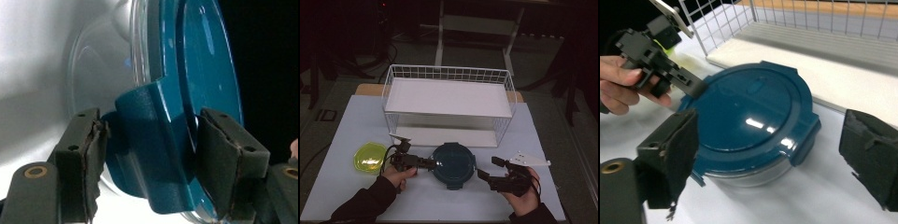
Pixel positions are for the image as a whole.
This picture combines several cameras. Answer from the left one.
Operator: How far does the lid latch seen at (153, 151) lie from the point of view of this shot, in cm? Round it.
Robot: 9 cm
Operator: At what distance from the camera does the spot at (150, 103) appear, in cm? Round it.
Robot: 9 cm
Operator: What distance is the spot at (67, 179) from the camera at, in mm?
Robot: 71 mm
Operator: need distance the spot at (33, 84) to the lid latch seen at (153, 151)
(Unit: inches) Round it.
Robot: 3 in
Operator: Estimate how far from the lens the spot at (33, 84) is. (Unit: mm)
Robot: 118 mm
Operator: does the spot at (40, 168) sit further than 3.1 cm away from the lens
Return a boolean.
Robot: True
